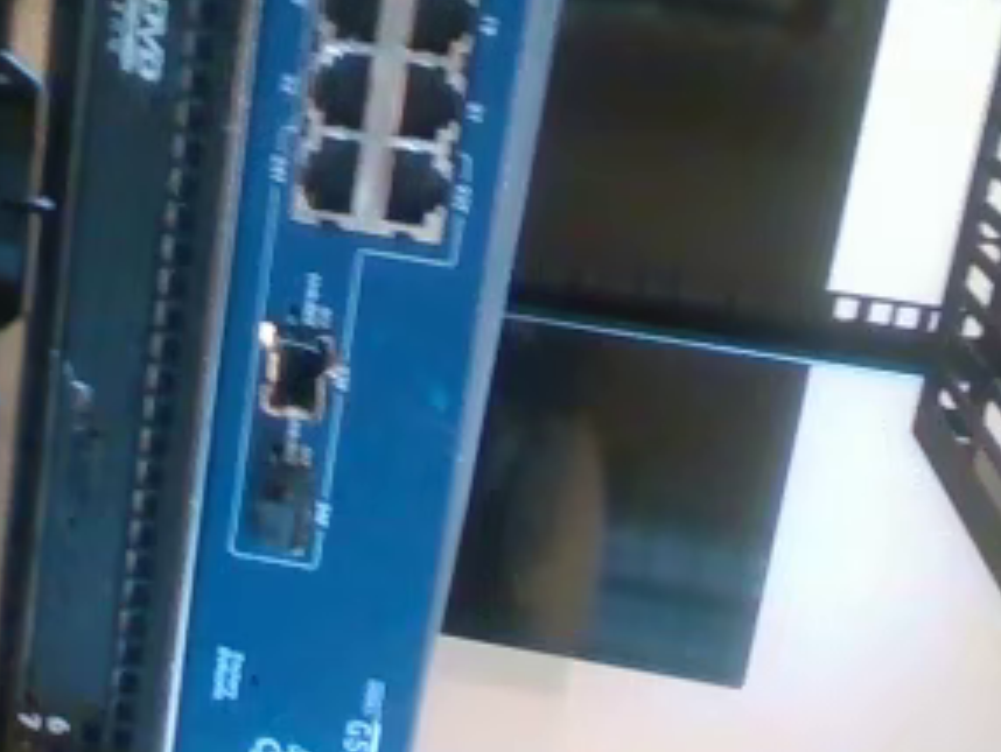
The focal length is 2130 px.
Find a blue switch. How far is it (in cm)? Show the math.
Pixel: (383, 264)
Opposite edges: (232, 249), (504, 296)
Apparent size = √((504 − 232)² + (296 − 249)²) = 276 px
True size ≈ 4.8 cm
Depth = focal length × true size / apparent size = 2130 × 4.8 / 276 = 37.0 cm
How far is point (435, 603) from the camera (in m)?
0.380
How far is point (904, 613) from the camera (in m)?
2.864
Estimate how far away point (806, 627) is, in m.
2.891
